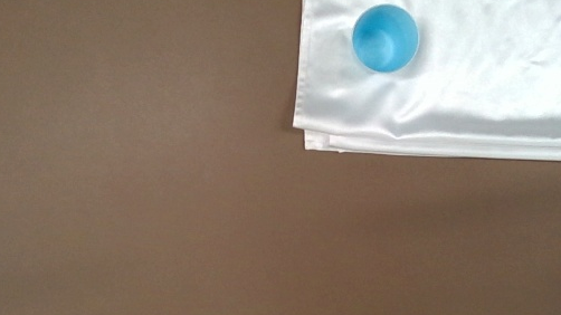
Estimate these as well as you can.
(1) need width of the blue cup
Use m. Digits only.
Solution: 0.076
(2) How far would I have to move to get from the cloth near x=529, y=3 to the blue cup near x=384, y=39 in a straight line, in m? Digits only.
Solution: 0.202
